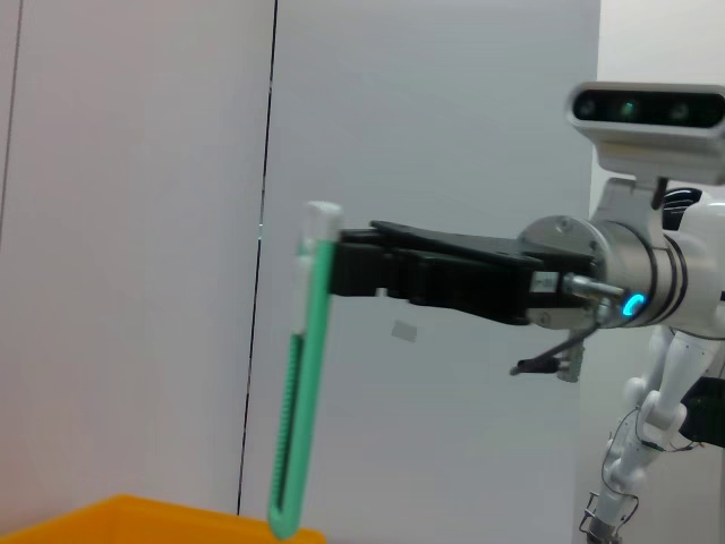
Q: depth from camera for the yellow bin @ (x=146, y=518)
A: The distance from the camera to the yellow bin @ (x=146, y=518) comes out to 55.5 centimetres.
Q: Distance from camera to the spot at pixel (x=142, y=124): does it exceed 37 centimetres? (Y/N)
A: Y.
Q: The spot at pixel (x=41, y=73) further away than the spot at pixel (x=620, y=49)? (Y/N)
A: N.
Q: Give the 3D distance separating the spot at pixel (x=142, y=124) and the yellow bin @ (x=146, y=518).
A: The Euclidean distance from the spot at pixel (x=142, y=124) to the yellow bin @ (x=146, y=518) measures 35.6 centimetres.
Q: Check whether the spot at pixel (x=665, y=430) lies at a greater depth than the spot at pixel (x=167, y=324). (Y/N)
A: Y.
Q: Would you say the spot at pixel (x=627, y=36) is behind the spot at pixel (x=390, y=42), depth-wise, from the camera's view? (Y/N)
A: Y.
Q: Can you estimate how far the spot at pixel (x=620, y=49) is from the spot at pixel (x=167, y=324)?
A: The estimated distance from the spot at pixel (x=620, y=49) to the spot at pixel (x=167, y=324) is 219.9 centimetres.
